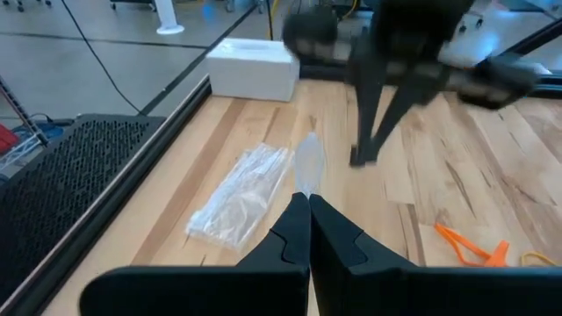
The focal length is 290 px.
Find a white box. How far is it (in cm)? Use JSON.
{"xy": [252, 65], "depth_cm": 50.8}
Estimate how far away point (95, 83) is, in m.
2.25
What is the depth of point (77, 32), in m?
3.19
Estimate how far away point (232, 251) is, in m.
0.31
